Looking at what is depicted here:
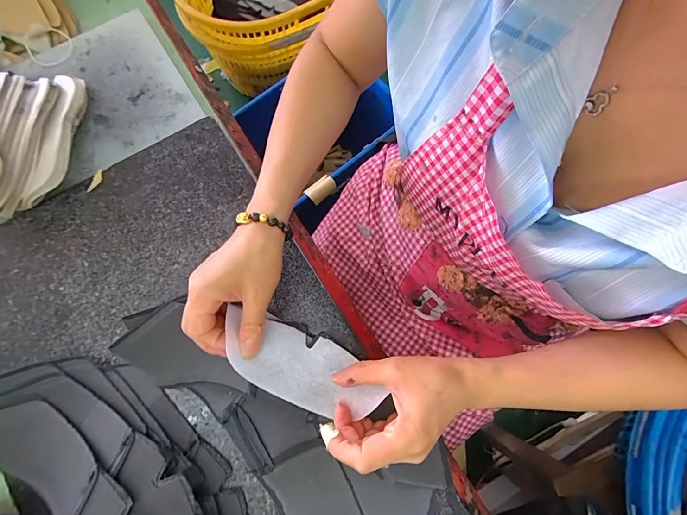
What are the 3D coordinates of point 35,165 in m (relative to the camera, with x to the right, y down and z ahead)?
(-0.329, -0.099, 0.365)

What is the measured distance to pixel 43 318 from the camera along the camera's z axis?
0.347 metres

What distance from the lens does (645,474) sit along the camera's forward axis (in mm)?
452

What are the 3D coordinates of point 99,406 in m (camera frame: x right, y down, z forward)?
(-0.220, 0.135, 0.309)

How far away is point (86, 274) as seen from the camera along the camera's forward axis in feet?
1.175

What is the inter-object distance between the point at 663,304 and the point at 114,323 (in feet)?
1.482

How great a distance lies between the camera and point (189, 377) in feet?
1.045

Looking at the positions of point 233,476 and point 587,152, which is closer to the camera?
point 587,152

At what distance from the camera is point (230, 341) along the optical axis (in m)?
0.294

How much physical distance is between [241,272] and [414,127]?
0.609 ft

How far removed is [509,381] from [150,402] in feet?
1.063

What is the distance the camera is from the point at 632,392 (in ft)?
0.911

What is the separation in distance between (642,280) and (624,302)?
0.067 ft

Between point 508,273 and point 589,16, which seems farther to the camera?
point 508,273

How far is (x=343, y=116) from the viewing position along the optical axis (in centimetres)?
36.6

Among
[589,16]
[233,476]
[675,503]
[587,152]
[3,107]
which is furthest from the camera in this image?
[675,503]

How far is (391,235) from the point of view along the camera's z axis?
1.431 ft

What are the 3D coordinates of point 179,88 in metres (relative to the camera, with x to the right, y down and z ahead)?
(-0.201, -0.206, 0.418)

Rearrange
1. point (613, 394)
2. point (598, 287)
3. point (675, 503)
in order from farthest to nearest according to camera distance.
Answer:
point (675, 503) → point (613, 394) → point (598, 287)

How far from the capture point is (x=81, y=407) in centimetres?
30.8

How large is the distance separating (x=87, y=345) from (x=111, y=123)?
0.257 metres

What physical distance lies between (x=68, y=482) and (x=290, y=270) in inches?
10.16

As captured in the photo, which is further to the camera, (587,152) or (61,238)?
(61,238)
